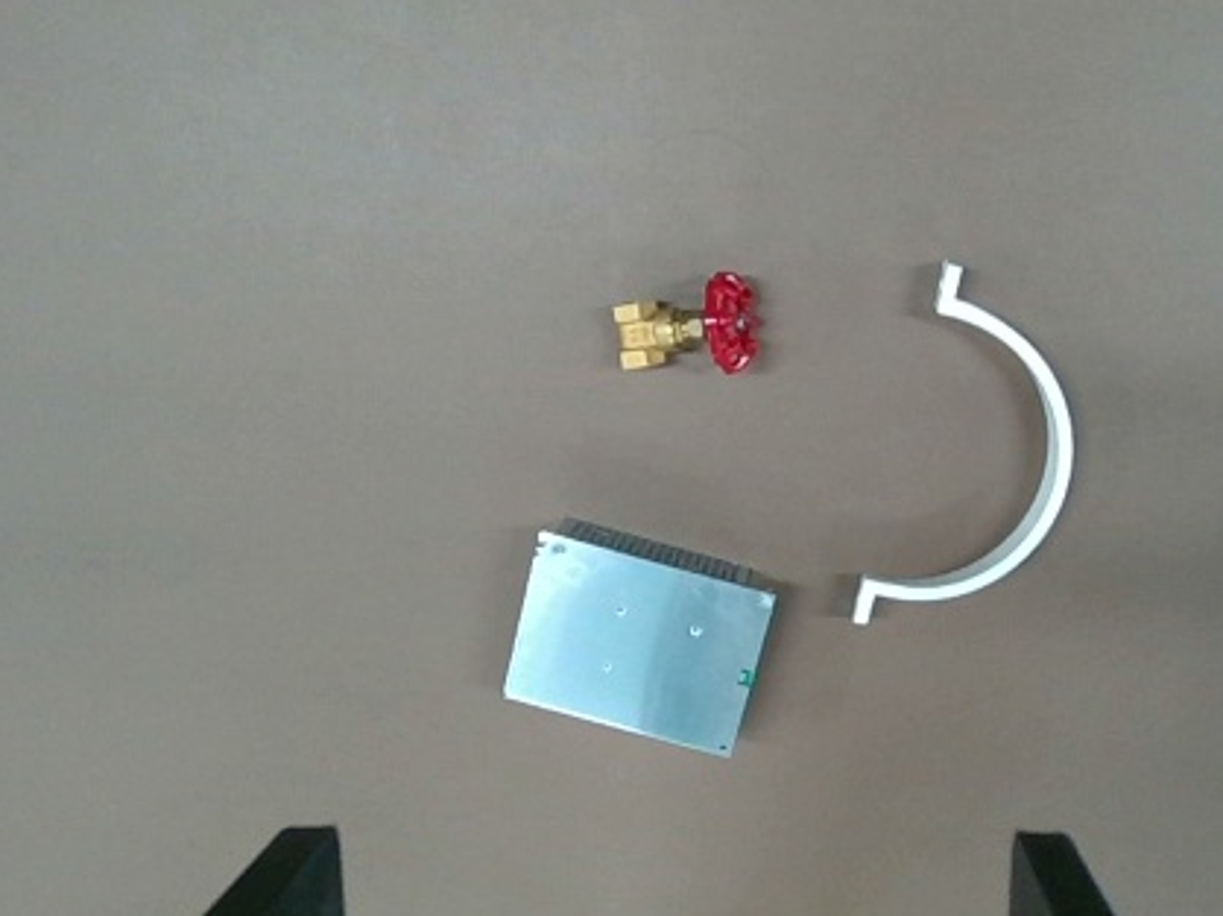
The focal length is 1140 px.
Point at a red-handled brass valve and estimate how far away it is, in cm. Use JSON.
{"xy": [656, 329], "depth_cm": 59.0}
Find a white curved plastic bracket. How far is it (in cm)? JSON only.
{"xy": [1060, 431], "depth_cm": 59.1}
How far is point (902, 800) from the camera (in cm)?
66.3
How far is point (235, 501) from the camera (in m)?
0.648
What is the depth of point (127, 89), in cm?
60.4
